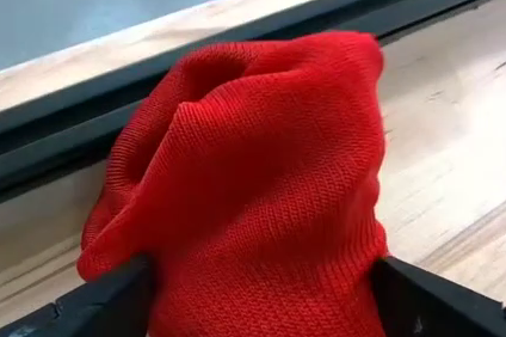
Find the depth of the black rail. (Unit: inches)

4.4 inches

Find the depth of the red glove. (Unit: inches)

3.6 inches

How big is the sideways gap from the hand to the black rail, and which way, in inches?

2.7 inches left

How far must the end effector travel sideways and vertically to aim directly at the red glove, in inches?

0.1 inches left / 0.9 inches up

wrist view, how much up or down to line the jaws with the black rail, in inches?

1.4 inches up

